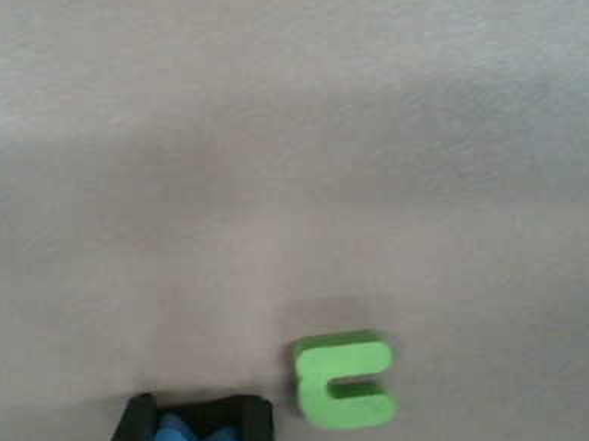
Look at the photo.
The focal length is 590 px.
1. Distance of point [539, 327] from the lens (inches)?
Approximately 6.4 in.
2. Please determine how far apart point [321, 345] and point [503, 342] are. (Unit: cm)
I'd say 5.0 cm.
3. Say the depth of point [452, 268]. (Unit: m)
Depth: 0.157 m.
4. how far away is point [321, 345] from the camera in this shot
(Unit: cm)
Somewhere near 15.1 cm.
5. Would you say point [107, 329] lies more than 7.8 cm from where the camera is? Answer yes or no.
yes
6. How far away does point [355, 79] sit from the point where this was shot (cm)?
Roughly 14.5 cm.
